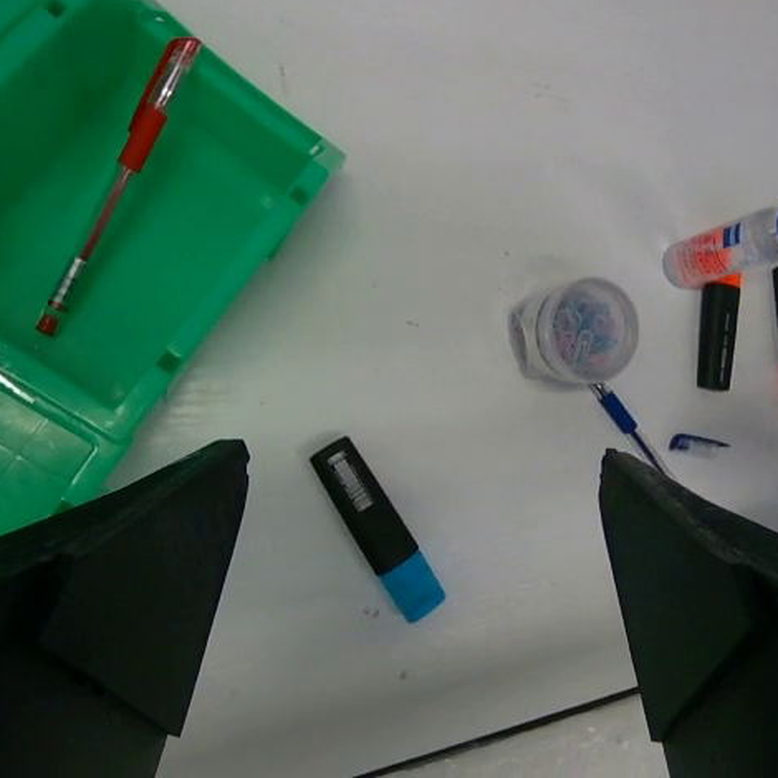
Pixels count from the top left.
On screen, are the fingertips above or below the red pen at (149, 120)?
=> below
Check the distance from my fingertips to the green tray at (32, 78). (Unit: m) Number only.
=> 0.225
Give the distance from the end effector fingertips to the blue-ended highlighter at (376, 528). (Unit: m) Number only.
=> 0.200
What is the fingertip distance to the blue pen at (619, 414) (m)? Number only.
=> 0.288
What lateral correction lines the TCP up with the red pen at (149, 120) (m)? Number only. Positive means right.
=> -0.126
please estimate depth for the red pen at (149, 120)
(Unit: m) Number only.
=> 0.284
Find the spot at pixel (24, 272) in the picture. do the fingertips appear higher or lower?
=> lower
